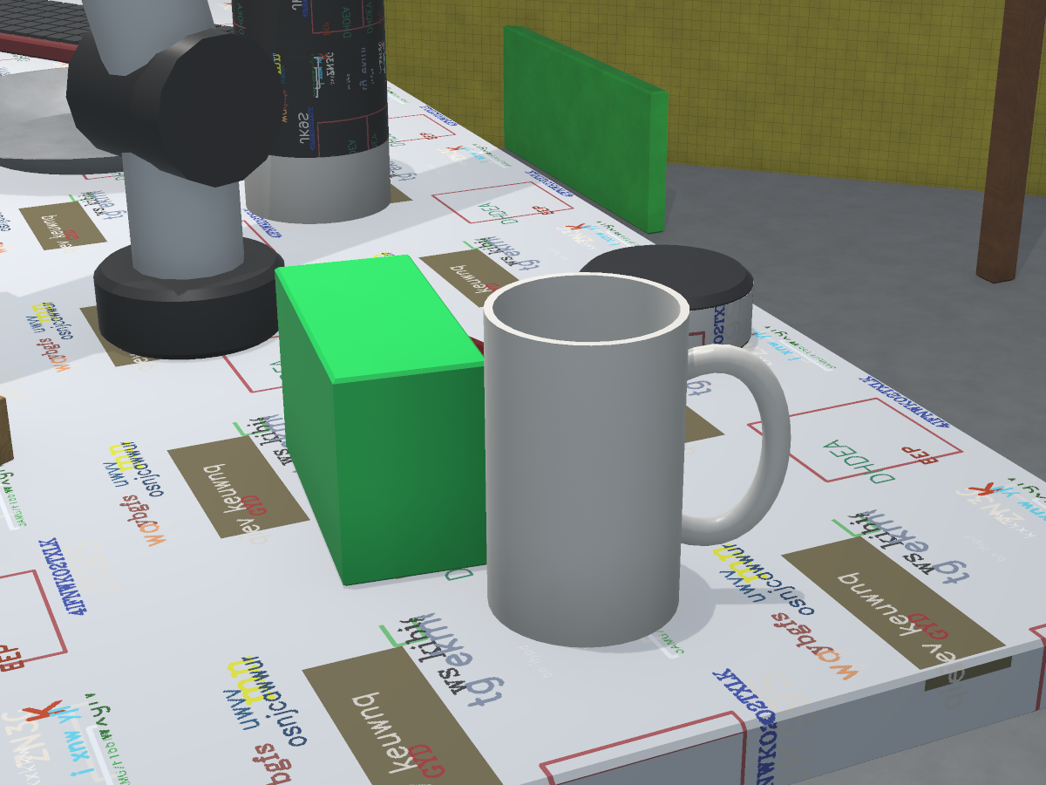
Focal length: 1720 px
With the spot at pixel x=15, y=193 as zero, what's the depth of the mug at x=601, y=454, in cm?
-51.3 cm.

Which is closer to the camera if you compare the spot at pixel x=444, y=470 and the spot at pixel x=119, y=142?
The spot at pixel x=444, y=470.

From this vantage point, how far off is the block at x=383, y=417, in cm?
59.9 cm.

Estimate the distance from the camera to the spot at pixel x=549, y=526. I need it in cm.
56.7 cm.

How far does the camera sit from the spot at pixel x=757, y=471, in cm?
59.4 cm.

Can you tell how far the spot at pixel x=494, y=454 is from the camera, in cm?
57.5 cm.

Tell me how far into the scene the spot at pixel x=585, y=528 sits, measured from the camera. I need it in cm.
56.5 cm.

